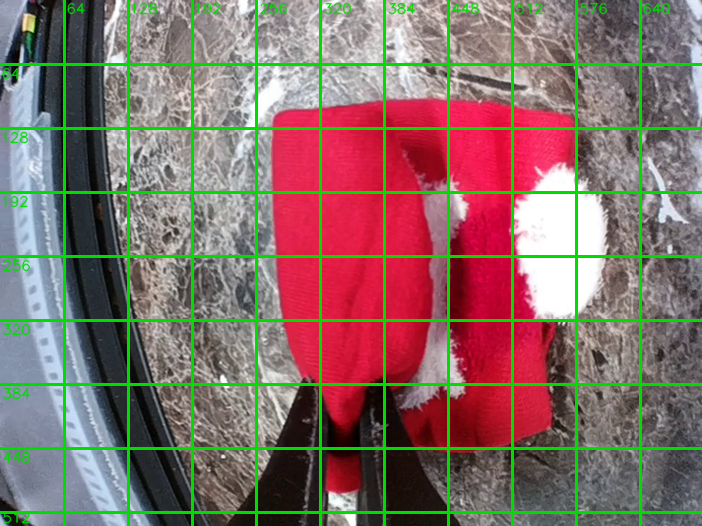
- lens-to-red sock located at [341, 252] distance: 7.1 cm
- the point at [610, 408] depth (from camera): 7.3 cm
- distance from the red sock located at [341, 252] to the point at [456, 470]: 7.1 cm
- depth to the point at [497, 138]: 7.0 cm
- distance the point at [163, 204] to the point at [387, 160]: 9.0 cm
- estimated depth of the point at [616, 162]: 6.8 cm
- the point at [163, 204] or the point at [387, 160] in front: the point at [387, 160]
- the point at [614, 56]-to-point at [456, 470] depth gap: 2.7 cm
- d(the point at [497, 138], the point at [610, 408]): 7.2 cm
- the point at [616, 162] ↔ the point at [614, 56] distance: 2.7 cm
